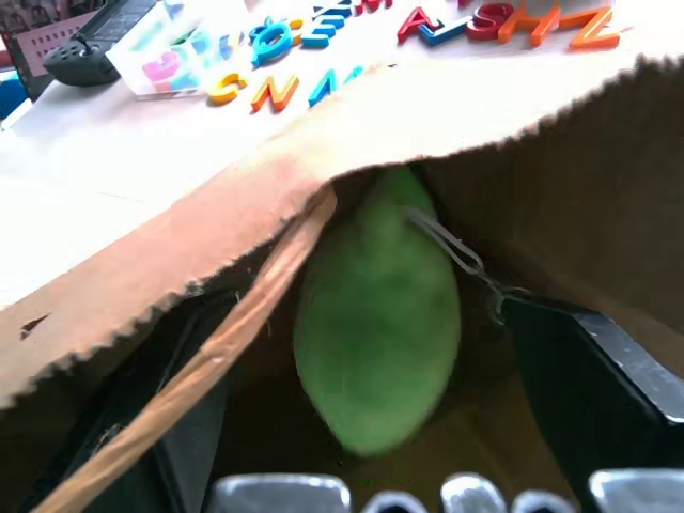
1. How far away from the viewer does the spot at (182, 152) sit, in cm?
35.9 cm
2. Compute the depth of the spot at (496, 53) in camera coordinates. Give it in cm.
29.3 cm
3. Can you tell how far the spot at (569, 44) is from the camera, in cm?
27.1 cm
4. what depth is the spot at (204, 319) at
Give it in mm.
74 mm
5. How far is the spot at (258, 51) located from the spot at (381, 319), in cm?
36.0 cm
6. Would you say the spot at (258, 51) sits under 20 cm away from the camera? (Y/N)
N
